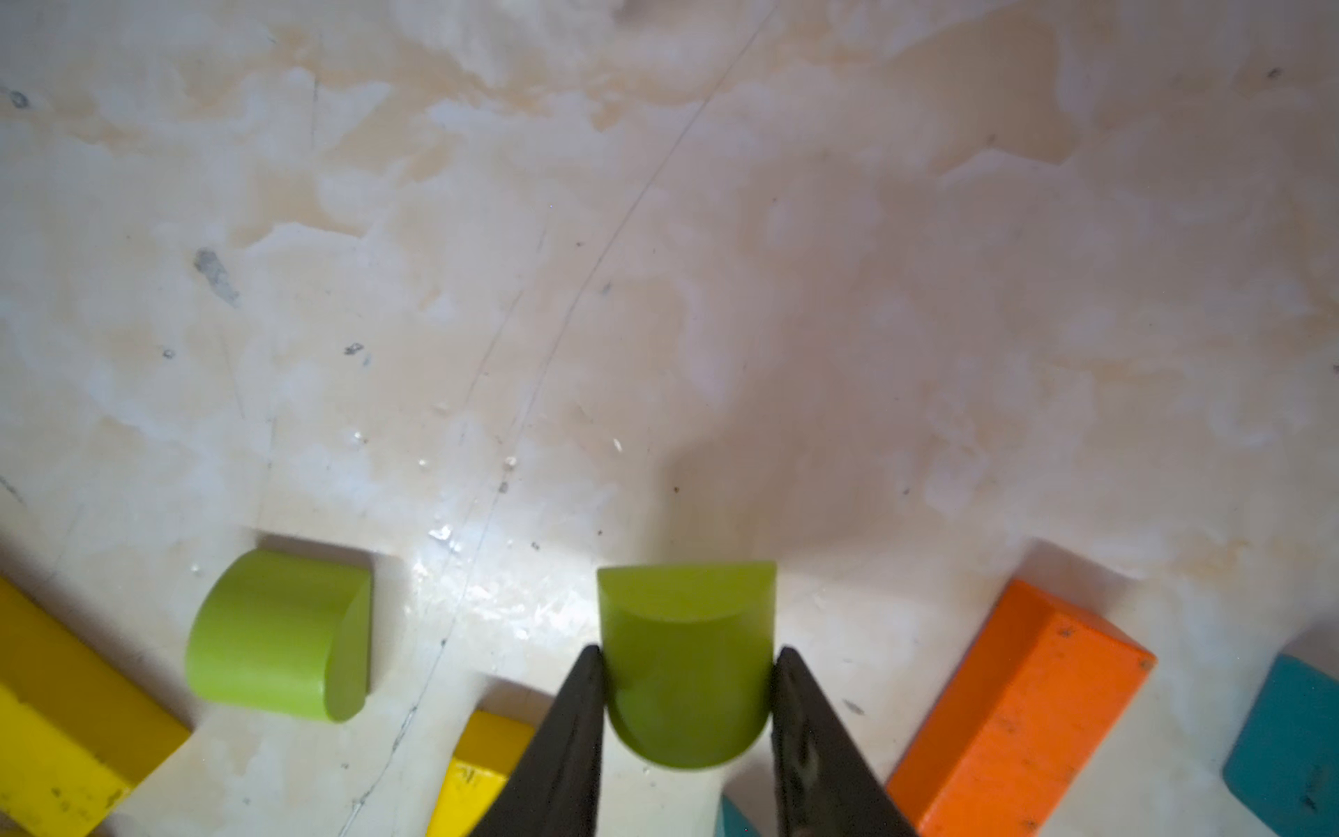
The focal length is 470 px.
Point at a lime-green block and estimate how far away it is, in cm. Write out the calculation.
Location: (686, 610)
Edges: (607, 670), (770, 664)
Size in the image = √((770 − 607)² + (670 − 664)²) = 163 px
Physical size ≈ 3.2 cm
Depth = focal length × physical size / size in the image = 470 × 3.2 / 163 = 9.2 cm
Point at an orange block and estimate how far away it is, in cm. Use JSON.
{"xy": [1015, 711], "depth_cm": 11.3}
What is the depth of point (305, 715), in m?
0.106
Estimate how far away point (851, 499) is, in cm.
11.7
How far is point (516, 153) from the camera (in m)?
0.101
